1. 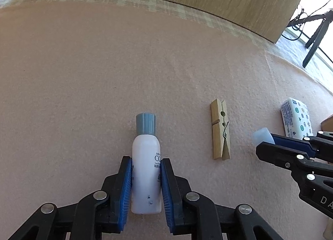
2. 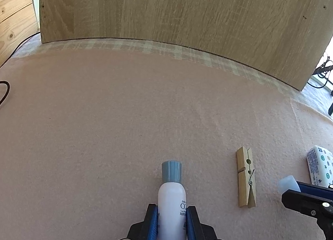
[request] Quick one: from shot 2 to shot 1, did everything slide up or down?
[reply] up
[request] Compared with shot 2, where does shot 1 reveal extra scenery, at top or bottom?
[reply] bottom
